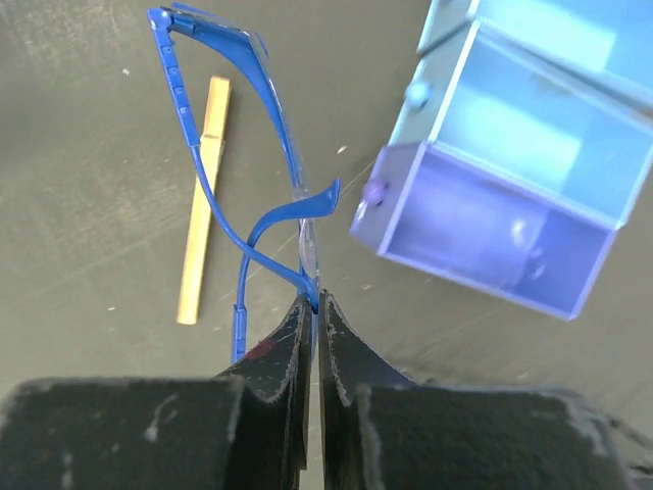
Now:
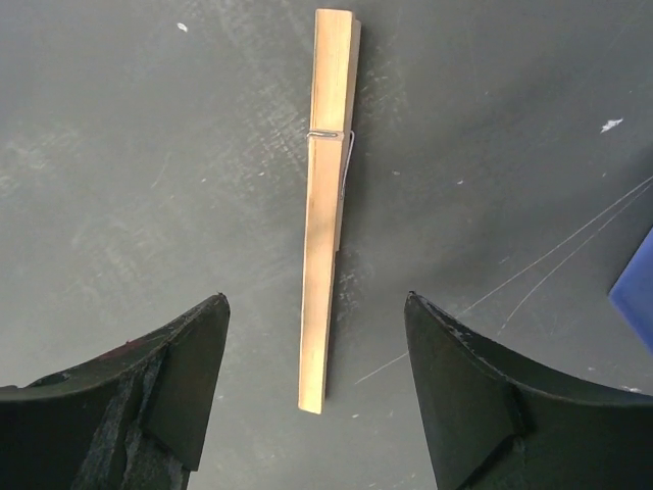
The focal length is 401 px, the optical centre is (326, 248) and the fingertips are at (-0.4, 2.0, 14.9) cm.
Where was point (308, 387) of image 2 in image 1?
[186, 303]
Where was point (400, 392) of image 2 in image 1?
[251, 303]
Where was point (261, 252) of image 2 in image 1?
[160, 210]
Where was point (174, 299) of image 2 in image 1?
[85, 246]
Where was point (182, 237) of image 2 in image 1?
[100, 199]
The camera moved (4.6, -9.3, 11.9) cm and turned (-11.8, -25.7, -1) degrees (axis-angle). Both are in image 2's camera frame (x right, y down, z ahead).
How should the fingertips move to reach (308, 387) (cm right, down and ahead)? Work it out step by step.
Match in image 1: (186, 303)
Lens distortion: small
With the camera's turn undone = (186, 303) rotated by (11.8, 25.7, 1) degrees = (372, 217)
Parallax in y = 217 − 387 = -170 px
Pixels from centre = 217 − 248 = -31 px
Depth = (focal length × move down − pixels from centre × move ahead) / parallax = (401 × (-9.3) − (-31) × 11.9) / (-170) = (-3729.3 − (-368.9)) / (-170) = -3360.4 / (-170) = 19.8 cm
Right of the camera = (x − centre x) × depth / focal length = (308 − 326) × 19.8 / 401 = -0.9 cm
Down from the camera = (y − centre y) × depth / focal length = (387 − 248) × 19.8 / 401 = 6.9 cm
Offset = (right, down, depth) − fingertips = (-0.9, 6.9, 19.8) − (-0.4, 2.0, 14.9) = (-0.5, 4.9, 4.9) cm
Would the fingertips close on that exact spot? no
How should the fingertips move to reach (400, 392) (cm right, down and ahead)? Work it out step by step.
Match in image 1: (251, 303)
Lens distortion: small
With the camera's turn undone = (251, 303) rotated by (11.8, 25.7, 1) degrees = (435, 219)
Parallax in y = 219 − 392 = -173 px
Pixels from centre = 219 − 248 = -29 px
Depth = (focal length × move down − pixels from centre × move ahead) / parallax = (401 × (-9.3) − (-29) × 11.9) / (-173) = (-3729.3 − (-345.1)) / (-173) = -3384.2 / (-173) = 19.6 cm
Right of the camera = (x − centre x) × depth / focal length = (400 − 326) × 19.6 / 401 = 3.6 cm
Down from the camera = (y − centre y) × depth / focal length = (392 − 248) × 19.6 / 401 = 7.0 cm
Offset = (right, down, depth) − fingertips = (3.6, 7.0, 19.6) − (-0.4, 2.0, 14.9) = (4.0, 5.0, 4.7) cm
Would the fingertips close on that exact spot? no
